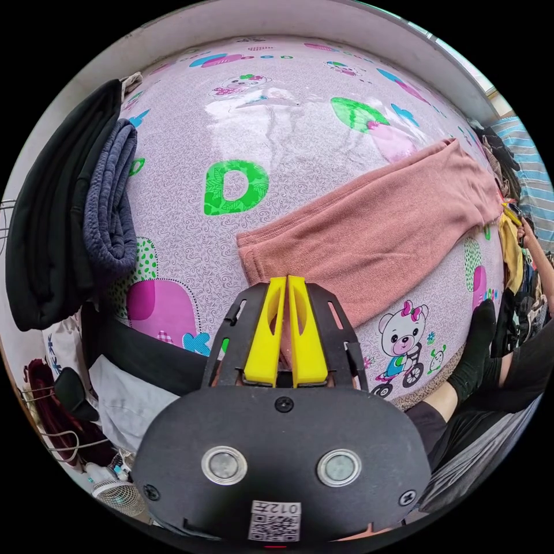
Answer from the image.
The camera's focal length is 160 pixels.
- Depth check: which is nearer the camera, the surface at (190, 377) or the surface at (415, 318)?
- the surface at (190, 377)
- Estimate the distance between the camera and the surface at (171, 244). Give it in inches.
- 7.4 inches
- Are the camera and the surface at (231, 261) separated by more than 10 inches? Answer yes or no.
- no
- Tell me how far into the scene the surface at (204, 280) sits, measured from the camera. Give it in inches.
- 7.5 inches
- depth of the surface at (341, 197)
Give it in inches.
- 7.4 inches
